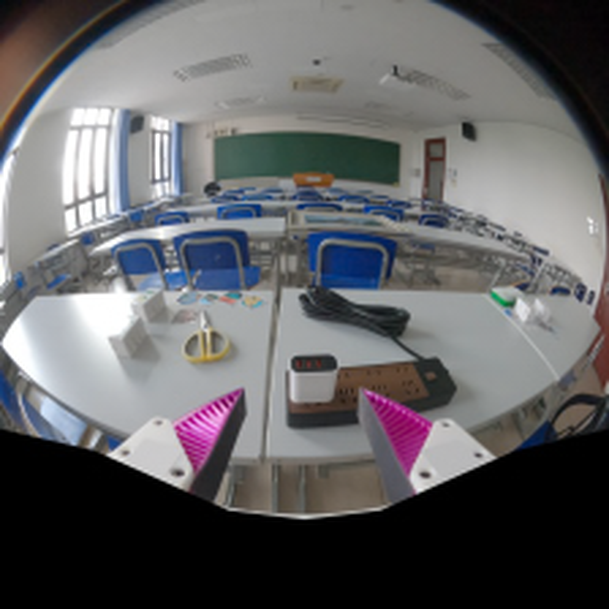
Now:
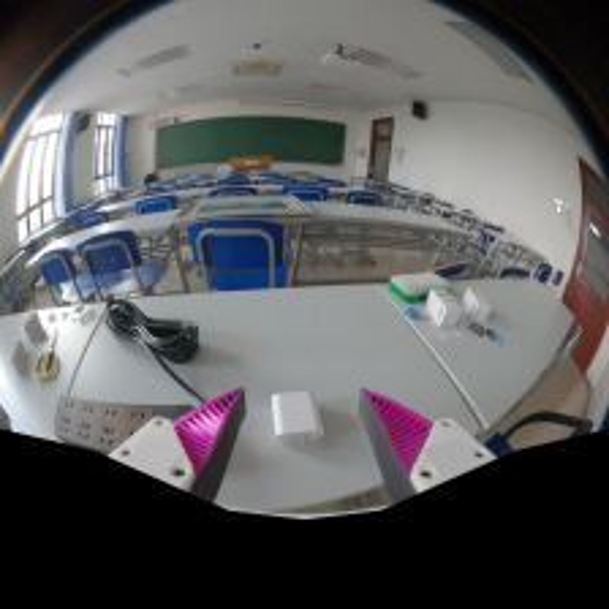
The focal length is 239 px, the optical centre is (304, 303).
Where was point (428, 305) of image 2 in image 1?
[516, 308]
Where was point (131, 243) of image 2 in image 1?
[243, 243]
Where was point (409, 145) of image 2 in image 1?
[461, 166]
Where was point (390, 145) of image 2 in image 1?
[443, 166]
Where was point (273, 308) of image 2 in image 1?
[431, 304]
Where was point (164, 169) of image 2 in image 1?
[224, 180]
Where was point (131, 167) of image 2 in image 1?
[189, 174]
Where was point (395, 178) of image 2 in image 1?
[450, 199]
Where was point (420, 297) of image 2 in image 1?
[511, 303]
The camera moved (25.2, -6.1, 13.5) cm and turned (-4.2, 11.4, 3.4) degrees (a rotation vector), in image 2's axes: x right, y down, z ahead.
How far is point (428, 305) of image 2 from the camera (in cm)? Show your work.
Same point in image 1: (516, 308)
Lens distortion: too large to triangulate
Depth ≈ 45.4 cm
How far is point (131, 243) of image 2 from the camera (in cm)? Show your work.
Same point in image 1: (243, 243)
Lens distortion: too large to triangulate
Depth ≈ 78.8 cm
